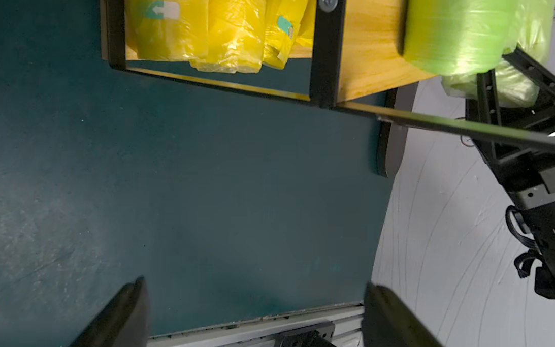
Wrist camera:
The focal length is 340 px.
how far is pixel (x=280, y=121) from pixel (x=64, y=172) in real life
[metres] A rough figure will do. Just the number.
0.24

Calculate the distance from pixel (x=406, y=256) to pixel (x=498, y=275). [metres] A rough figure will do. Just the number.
0.17

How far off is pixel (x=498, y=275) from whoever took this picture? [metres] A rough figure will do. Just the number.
0.74

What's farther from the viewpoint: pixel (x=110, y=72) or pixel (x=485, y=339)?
pixel (x=485, y=339)

